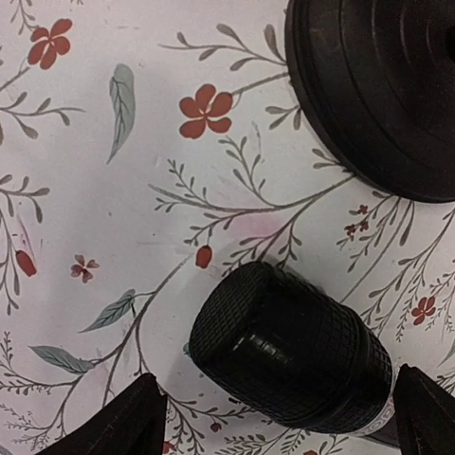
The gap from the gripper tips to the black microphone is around 2.7 centimetres.
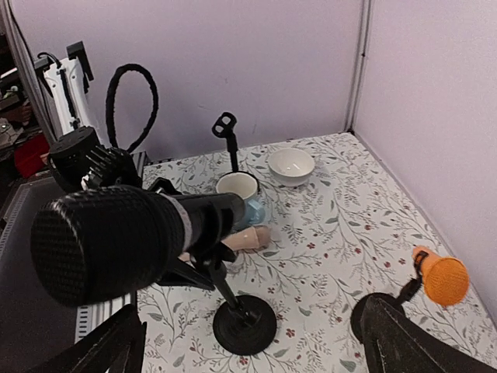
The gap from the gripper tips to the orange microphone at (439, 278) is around 21.0 centimetres.
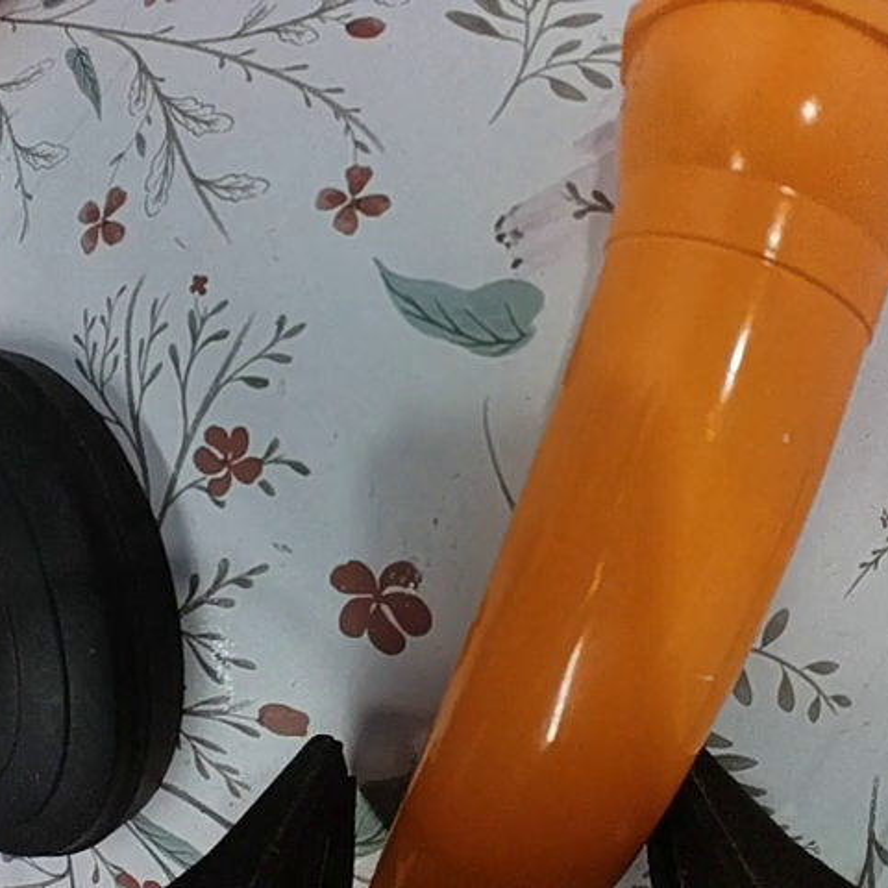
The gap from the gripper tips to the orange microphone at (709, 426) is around 6.5 centimetres.
